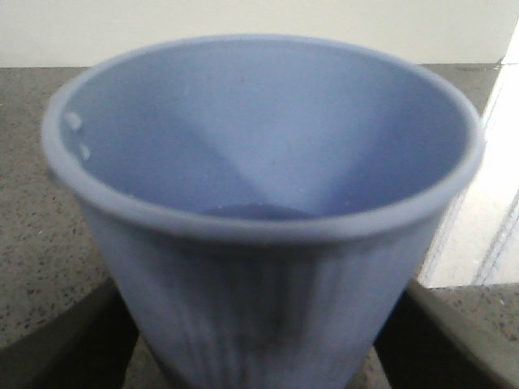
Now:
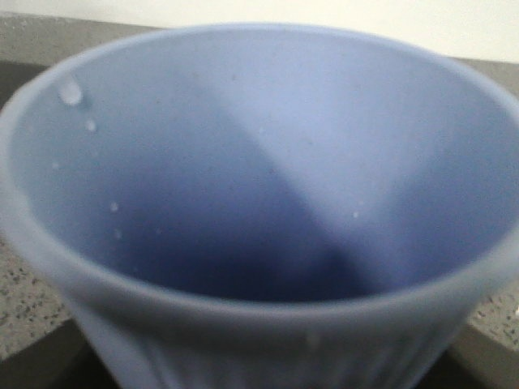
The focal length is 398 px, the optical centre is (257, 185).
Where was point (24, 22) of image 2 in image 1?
out of view
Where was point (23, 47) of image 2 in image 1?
out of view
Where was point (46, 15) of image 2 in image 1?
out of view
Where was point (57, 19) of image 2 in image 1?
out of view
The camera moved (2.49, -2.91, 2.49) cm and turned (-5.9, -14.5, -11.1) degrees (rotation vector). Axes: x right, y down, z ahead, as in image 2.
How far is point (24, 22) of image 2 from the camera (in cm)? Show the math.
Same point in image 1: out of view, so can't triangulate
Estimated depth ≈ 36.8 cm
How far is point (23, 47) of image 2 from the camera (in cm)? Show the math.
Same point in image 1: out of view, so can't triangulate
Estimated depth ≈ 33.0 cm
